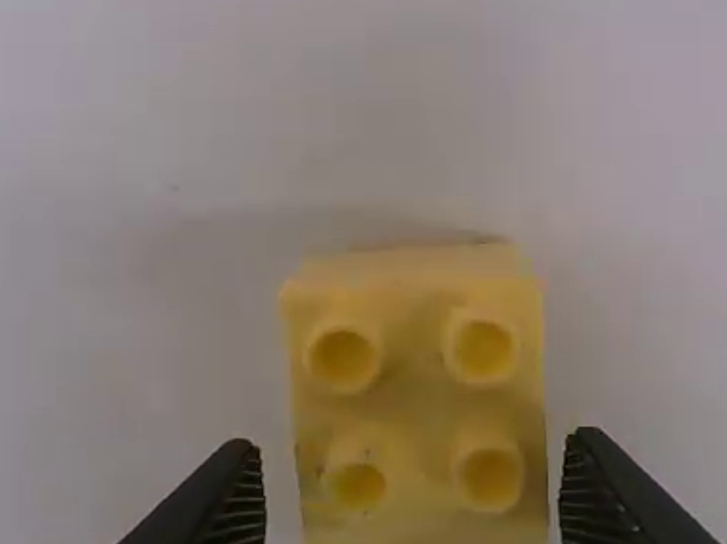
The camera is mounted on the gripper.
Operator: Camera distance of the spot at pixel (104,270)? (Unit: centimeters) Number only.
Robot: 11.4
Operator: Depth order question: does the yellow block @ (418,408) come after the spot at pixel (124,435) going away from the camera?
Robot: no
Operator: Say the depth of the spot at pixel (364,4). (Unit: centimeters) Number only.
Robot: 10.2
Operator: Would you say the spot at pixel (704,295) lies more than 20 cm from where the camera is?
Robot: no
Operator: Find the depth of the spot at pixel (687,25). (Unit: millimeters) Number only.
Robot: 100
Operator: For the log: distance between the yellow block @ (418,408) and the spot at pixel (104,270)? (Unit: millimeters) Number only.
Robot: 54
